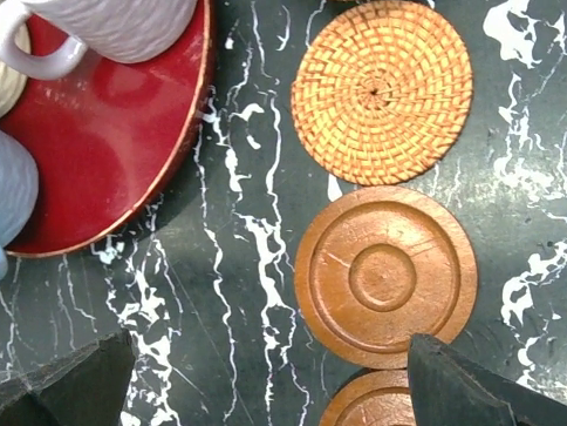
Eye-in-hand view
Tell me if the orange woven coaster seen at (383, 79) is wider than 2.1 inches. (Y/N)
Y
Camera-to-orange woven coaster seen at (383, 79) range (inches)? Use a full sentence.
The depth at the orange woven coaster seen at (383, 79) is 11.8 inches.
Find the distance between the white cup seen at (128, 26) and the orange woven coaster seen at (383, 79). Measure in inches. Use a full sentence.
Taking depth into account, the white cup seen at (128, 26) and the orange woven coaster seen at (383, 79) are 6.3 inches apart.
